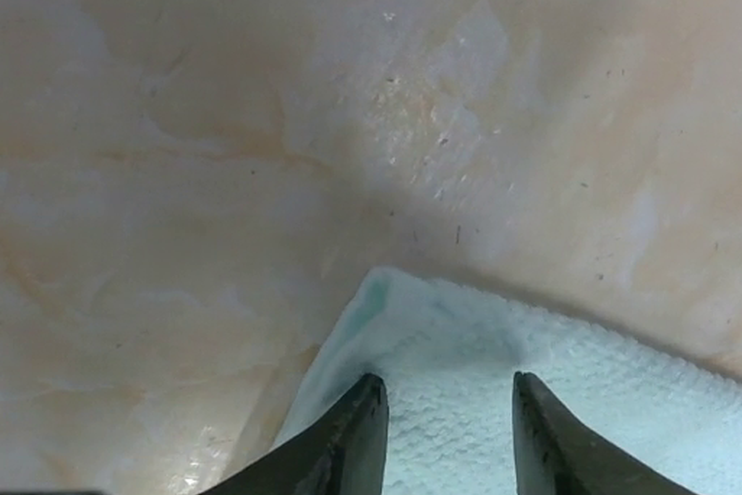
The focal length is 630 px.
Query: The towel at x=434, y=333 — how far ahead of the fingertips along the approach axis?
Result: Estimated 0.011 metres.
